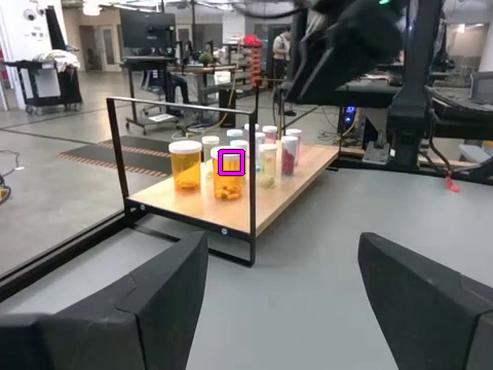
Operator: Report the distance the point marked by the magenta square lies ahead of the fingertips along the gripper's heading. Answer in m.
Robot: 0.330 meters
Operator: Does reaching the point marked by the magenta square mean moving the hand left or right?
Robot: left
